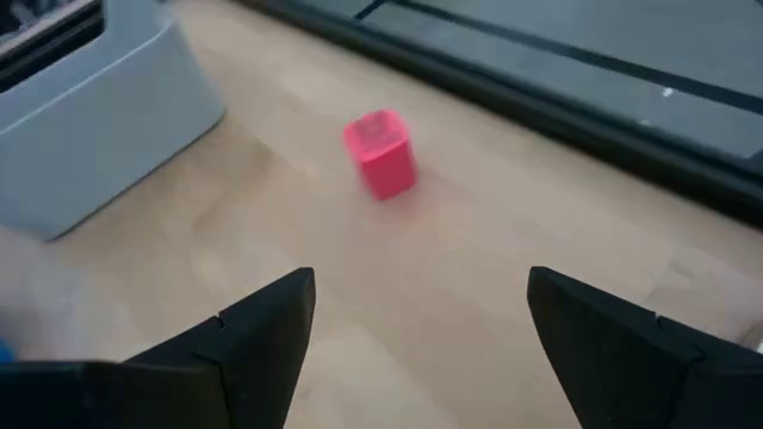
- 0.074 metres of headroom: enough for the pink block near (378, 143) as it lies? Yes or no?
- yes
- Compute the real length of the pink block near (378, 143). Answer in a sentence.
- Lengthwise, the pink block near (378, 143) comes in at around 0.050 metres.
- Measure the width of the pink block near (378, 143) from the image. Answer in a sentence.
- The width of the pink block near (378, 143) is 0.031 metres.
